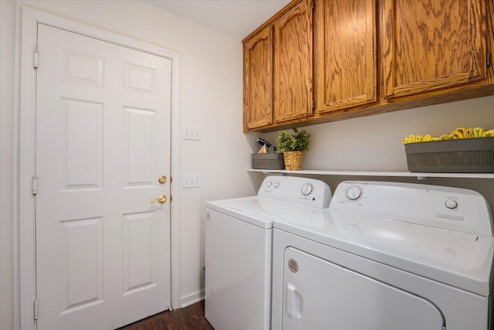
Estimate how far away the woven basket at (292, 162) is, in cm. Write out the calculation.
Edges: (292, 151), (292, 170)
Real size: about 15.9 cm
Size in the image = 170 - 151 = 19 px
Focal length: about 220 px
Depth = focal length * real size / size in the image = 220 * 15.9 / 19 = 184.1 cm
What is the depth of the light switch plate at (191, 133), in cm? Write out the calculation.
Edges: (181, 134), (200, 134)
Real size: about 15.9 cm
Size in the image = 200 - 181 = 19 px
Depth = focal length * real size / size in the image = 220 * 15.9 / 19 = 184.1 cm
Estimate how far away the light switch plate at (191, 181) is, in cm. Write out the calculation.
Edges: (182, 181), (200, 181)
Real size: about 15.2 cm
Size in the image = 200 - 182 = 18 px
Depth = focal length * real size / size in the image = 220 * 15.2 / 18 = 185.8 cm
